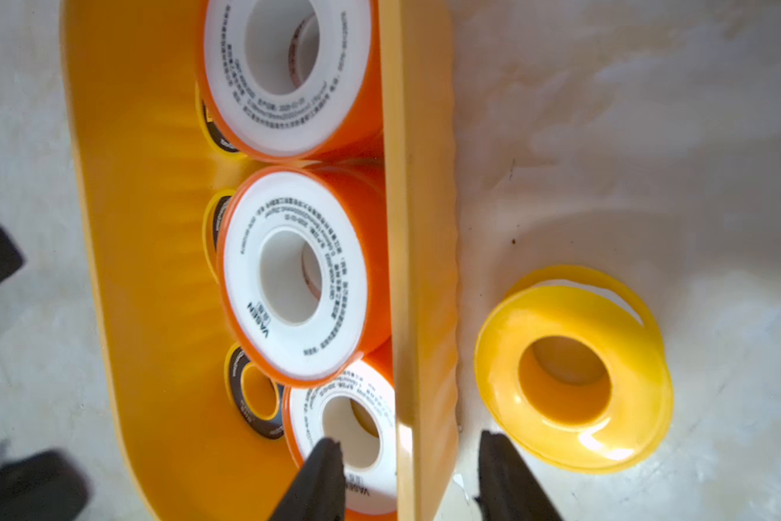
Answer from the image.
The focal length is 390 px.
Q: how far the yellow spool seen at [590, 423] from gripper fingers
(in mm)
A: 61 mm
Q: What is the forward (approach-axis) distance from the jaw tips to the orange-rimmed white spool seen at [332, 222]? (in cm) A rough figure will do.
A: 5 cm
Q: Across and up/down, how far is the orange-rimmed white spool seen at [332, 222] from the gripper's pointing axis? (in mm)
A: left 26 mm, up 35 mm
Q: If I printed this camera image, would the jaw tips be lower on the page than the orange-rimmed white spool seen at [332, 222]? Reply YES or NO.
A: YES
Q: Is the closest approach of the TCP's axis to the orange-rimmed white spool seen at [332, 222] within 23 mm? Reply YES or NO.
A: NO
